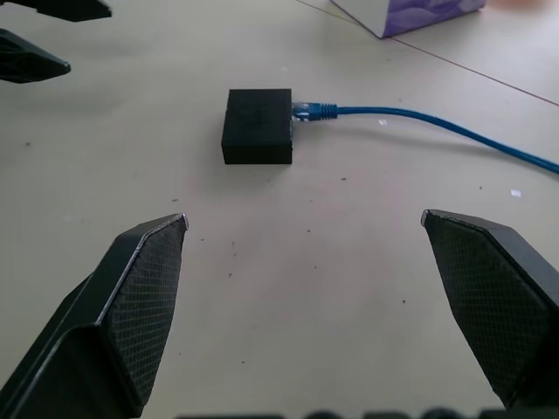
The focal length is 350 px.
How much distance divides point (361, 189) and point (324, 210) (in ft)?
0.090

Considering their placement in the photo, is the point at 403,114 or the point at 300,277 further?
the point at 403,114

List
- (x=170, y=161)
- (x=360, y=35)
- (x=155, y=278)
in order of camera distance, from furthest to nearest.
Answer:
1. (x=360, y=35)
2. (x=170, y=161)
3. (x=155, y=278)

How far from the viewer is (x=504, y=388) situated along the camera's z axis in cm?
6.7

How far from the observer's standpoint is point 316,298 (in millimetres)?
154

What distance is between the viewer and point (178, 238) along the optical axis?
0.314 feet

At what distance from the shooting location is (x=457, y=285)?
84 mm

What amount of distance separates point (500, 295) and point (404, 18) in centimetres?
30.3

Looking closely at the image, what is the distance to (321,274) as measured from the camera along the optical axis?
0.531 ft

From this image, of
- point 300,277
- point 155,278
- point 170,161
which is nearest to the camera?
point 155,278

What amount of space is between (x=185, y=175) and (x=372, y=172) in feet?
0.375

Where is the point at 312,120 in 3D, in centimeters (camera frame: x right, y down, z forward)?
(2.5, -6.0, 23.2)

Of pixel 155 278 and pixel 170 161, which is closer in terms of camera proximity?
pixel 155 278

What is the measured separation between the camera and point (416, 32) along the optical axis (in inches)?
12.40

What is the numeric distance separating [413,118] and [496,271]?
0.609ft

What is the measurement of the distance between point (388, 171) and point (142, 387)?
0.181m

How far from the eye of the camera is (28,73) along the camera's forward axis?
0.221 meters

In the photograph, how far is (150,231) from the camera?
0.077m

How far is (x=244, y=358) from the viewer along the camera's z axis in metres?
0.135

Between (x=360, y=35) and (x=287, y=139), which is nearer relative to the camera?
(x=287, y=139)

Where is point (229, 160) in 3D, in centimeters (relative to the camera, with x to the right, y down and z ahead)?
(-2.8, -3.0, 21.4)

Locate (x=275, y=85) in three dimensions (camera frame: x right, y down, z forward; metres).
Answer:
(0.001, -0.097, 0.268)

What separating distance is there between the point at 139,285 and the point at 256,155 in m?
0.151
